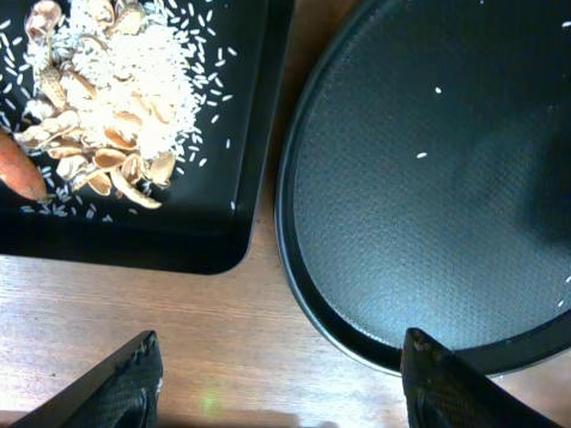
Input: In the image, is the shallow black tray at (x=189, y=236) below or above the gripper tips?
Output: above
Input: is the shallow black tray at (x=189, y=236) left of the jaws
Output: yes
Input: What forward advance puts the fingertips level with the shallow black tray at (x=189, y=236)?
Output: 170 mm
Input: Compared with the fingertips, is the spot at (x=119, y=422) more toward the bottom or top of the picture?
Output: bottom
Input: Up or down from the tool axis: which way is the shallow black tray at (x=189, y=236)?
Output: down
